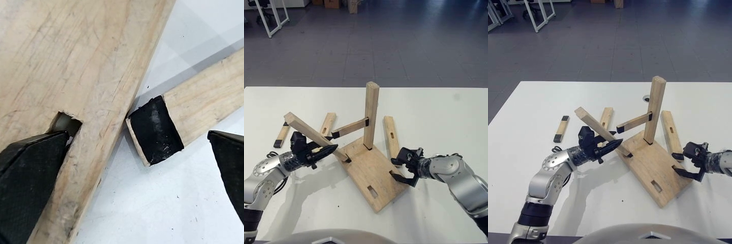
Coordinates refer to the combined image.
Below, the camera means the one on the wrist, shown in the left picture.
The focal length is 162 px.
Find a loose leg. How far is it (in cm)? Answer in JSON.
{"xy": [154, 129], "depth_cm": 10.0}
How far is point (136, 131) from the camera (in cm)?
10.1
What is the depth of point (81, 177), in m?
0.085
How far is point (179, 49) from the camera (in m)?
0.128
